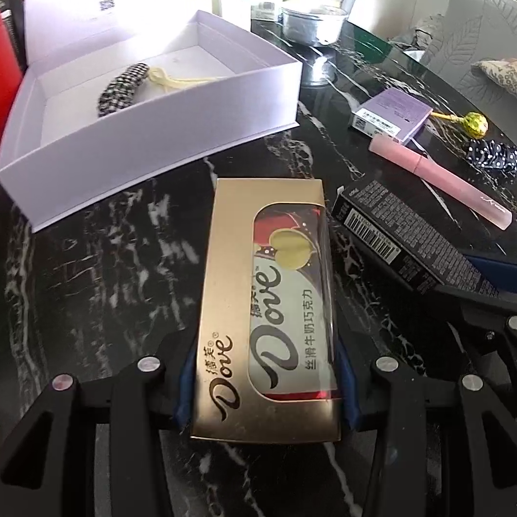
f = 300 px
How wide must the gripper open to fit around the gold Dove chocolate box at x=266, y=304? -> 4.3 centimetres
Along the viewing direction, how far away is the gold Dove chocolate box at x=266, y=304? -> 9.1 centimetres
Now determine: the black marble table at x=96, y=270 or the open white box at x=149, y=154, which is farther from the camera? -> the open white box
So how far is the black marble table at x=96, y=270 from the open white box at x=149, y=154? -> 8.3 centimetres
